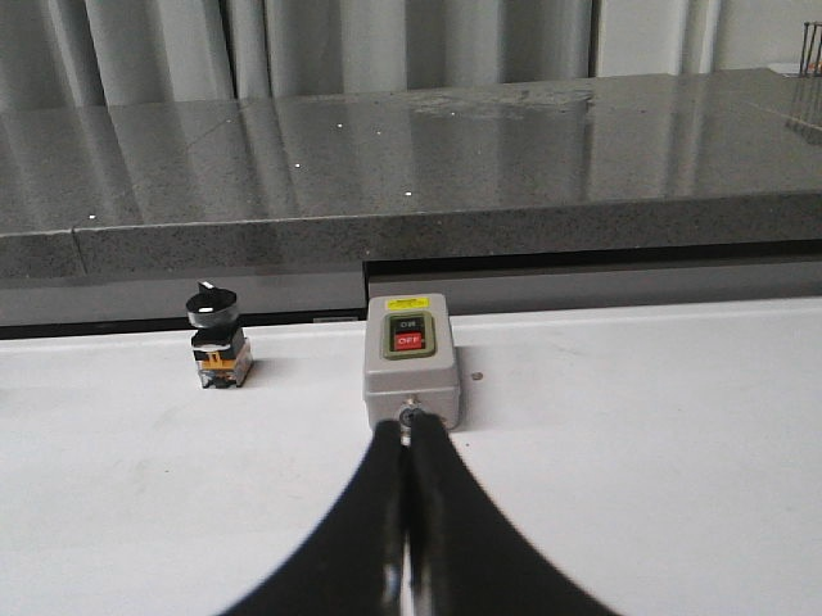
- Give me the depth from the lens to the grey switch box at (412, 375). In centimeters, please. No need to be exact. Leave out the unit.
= 38
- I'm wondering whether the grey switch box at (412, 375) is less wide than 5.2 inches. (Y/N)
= Y
